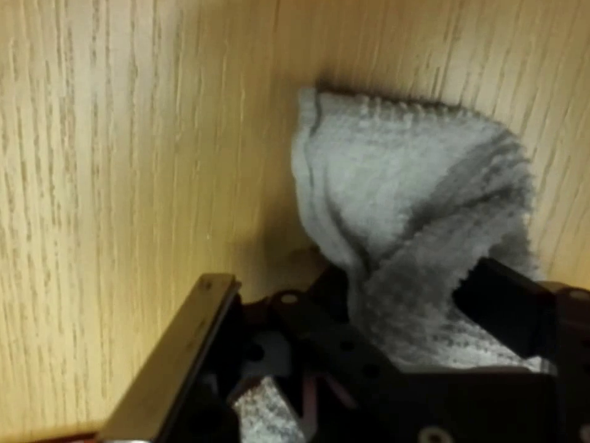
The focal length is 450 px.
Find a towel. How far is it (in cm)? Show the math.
Location: (410, 170)
Edge pixels: (306, 229), (526, 228)
Apparent span = sqrt((526 - 306)^2 + (229 - 228)^2) = 220 px
Physical span: about 7.6 cm
Depth = focal length * physical span / apparent span = 450 * 7.6 / 220 = 15.5 cm
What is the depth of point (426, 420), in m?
0.073
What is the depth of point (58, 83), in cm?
13.7
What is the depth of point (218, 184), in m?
0.152
